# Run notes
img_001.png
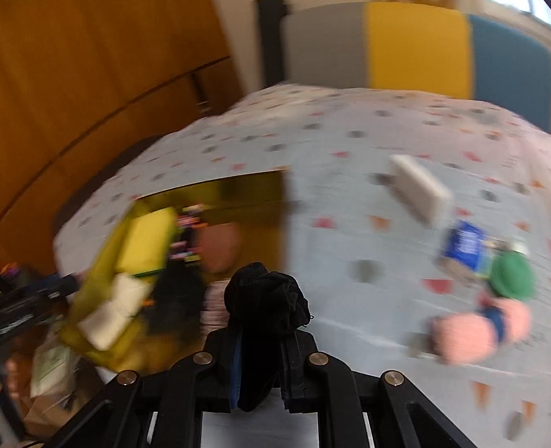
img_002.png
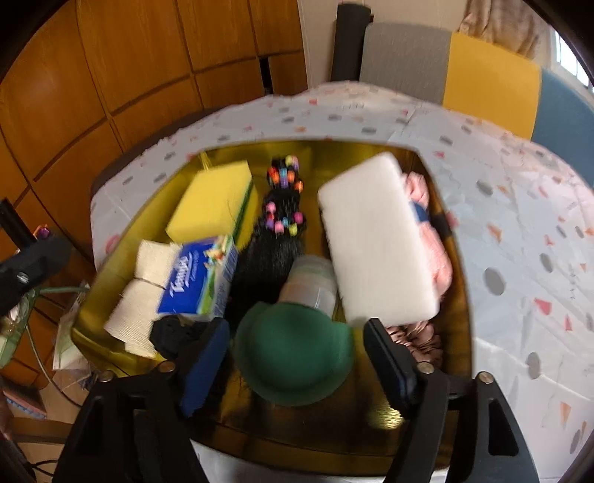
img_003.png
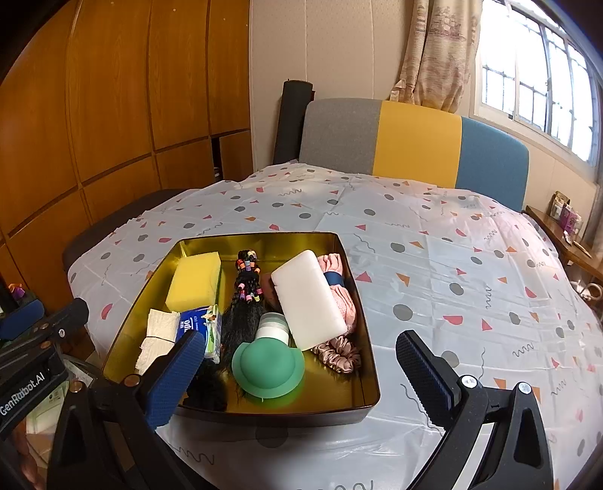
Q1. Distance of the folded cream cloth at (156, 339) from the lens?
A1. 23.1 cm

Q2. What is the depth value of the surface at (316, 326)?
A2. 23.3 cm

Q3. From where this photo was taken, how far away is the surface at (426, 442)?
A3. 15.5 cm

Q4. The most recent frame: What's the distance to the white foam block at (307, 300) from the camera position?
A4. 24.3 cm

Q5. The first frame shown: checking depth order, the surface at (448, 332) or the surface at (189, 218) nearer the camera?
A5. the surface at (448, 332)

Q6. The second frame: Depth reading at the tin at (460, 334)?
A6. 9.7 cm

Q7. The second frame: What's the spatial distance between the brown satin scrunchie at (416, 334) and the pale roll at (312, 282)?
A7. 7.9 cm

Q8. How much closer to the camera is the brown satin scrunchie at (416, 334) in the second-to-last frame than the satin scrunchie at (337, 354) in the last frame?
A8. 10.9 cm

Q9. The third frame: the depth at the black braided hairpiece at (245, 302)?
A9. 27.5 cm

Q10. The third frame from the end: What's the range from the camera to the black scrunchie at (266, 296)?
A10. 9.1 cm

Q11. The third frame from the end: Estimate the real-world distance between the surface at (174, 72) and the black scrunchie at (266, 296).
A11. 132.5 cm

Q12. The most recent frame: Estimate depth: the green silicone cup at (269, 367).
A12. 20.7 cm

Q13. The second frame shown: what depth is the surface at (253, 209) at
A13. 24.8 cm

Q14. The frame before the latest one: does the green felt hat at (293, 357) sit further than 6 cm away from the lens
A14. yes

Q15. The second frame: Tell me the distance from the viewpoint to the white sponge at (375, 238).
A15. 12.4 cm

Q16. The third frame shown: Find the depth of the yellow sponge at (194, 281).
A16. 31.0 cm

